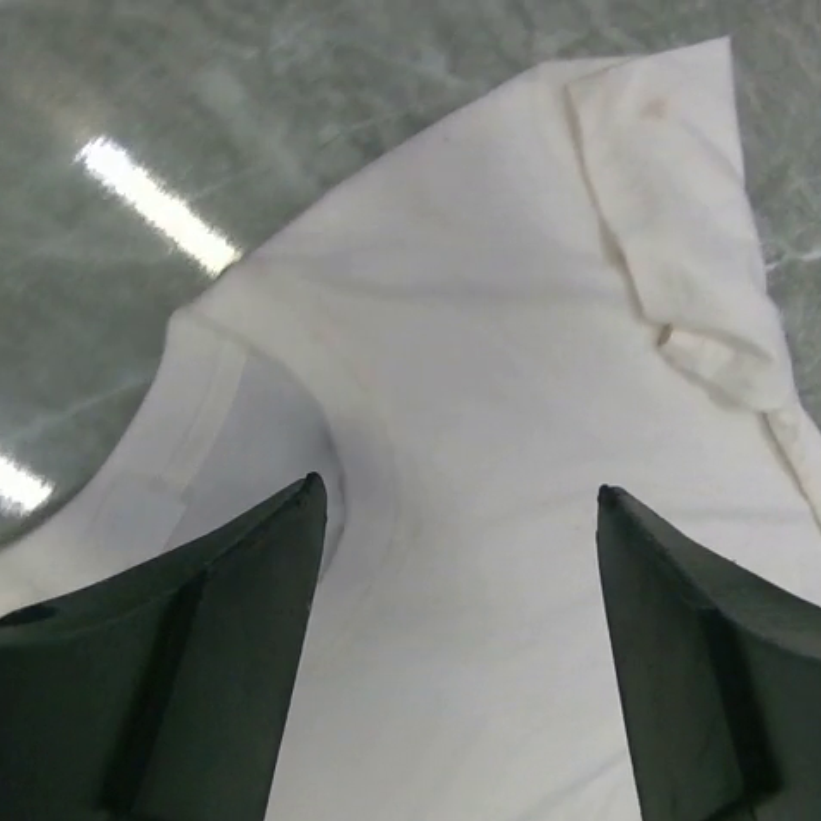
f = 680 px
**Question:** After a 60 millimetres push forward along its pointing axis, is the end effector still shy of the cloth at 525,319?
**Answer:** Yes

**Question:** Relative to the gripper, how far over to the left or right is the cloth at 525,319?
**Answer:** 0.9 inches right

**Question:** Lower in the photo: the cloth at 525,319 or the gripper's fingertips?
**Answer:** The gripper's fingertips

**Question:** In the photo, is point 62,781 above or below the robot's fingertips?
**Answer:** Below

